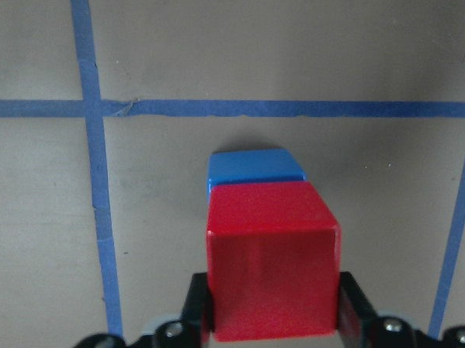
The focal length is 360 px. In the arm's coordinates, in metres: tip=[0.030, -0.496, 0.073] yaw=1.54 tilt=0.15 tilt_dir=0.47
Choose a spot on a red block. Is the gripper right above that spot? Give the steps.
Red block: at (270, 270)
Going straight down, the gripper lands at: (271, 294)
Error right in the image: about -0.004 m
Error up in the image: about 0.025 m
Image right, in the arm's axes = (cos(yaw), sin(yaw)) = (cos(1.54), sin(1.54)) = (0.031, 1.000)
Image up, in the arm's axes = (-sin(yaw), cos(yaw)) = (-1.000, 0.031)
Move = error right * image right + error up * image up = -0.004 * (0.031, 1.000) + 0.025 * (-1.000, 0.031) = (-0.025, -0.003) m
New position = tip + move = (0.030, -0.496) + (-0.025, -0.003) = (0.005, -0.499) m
Distance to move = sqrt((-0.025)^2 + (-0.003)^2) = 0.025 m
Lined up (within 0.02 m)? 0.025 >= 0.02, so no
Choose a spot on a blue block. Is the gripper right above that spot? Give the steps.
Blue block: at (255, 168)
Going straight down, the gripper lands at: (271, 294)
Error right in the image: about -0.003 m
Error up in the image: about 0.048 m
Image right, in the arm's axes = (cos(yaw), sin(yaw)) = (cos(1.54), sin(1.54)) = (0.031, 1.000)
Image up, in the arm's axes = (-sin(yaw), cos(yaw)) = (-1.000, 0.031)
Move = error right * image right + error up * image up = -0.003 * (0.031, 1.000) + 0.048 * (-1.000, 0.031) = (-0.048, -0.002) m
New position = tip + move = (0.030, -0.496) + (-0.048, -0.002) = (-0.018, -0.498) m
Distance to move = sqrt((-0.048)^2 + (-0.002)^2) = 0.048 m
Lined up (within 0.02 m)? 0.048 >= 0.02, so no
